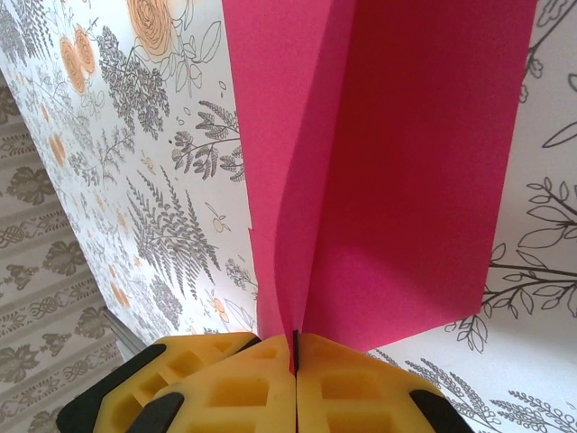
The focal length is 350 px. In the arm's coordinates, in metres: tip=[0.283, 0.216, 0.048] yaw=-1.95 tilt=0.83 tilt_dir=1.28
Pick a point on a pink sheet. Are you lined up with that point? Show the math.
Pink sheet: at (371, 239)
Where the gripper would land if lowered straight down: (365, 295)
Offset right in the picture ~ -0.001 m
Offset up in the picture ~ 0.020 m
Picture right, in the arm's axes = (cos(yaw), sin(yaw)) = (cos(-1.95), sin(-1.95)) = (-0.370, -0.929)
Picture up, in the arm's axes = (-sin(yaw), cos(yaw)) = (0.929, -0.370)
Move = offset right * picture right + offset up * picture up = -0.001 * (-0.370, -0.929) + 0.020 * (0.929, -0.370) = (0.019, -0.006) m
Goal = tip + move = (0.283, 0.216) + (0.019, -0.006) = (0.302, 0.210) m
Distance to move = sqrt(0.019**2 + (-0.006)**2) = 0.01992 m
Lined up (within 0.02 m)? 0.01992 < 0.02, so yes
